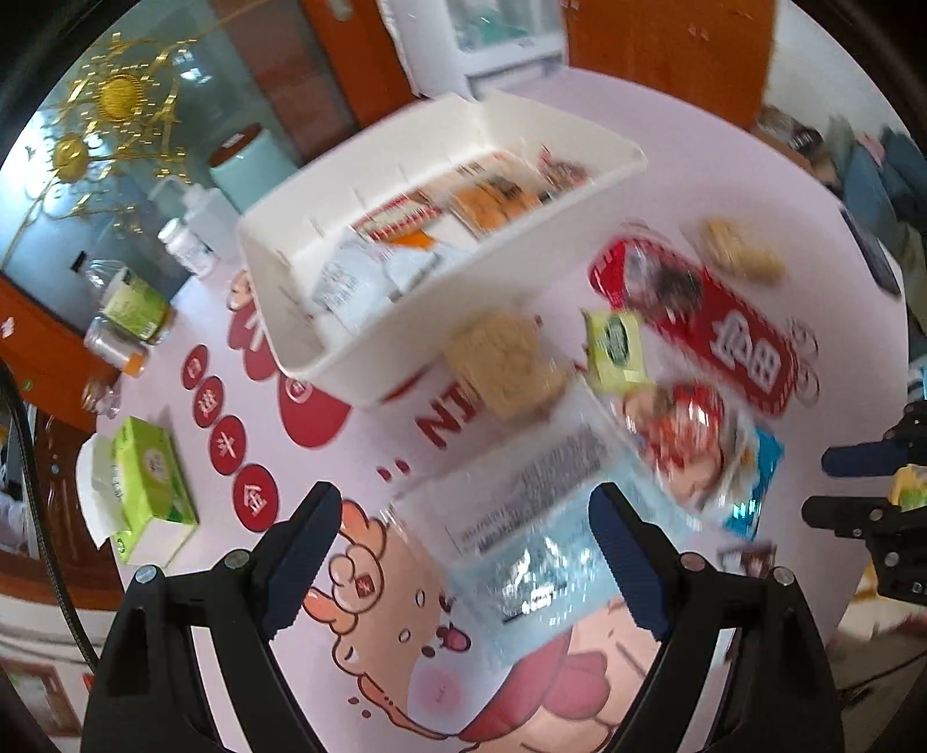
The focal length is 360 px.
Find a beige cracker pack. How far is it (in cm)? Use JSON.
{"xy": [504, 365], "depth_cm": 23.2}
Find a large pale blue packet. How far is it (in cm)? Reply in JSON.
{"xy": [537, 527], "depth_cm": 18.8}
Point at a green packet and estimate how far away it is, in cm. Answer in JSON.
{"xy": [615, 348], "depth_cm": 23.4}
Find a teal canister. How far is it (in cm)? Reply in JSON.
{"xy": [244, 157], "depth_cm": 31.3}
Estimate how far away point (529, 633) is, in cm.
17.3
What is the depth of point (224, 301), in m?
0.375
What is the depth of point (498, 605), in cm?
17.8
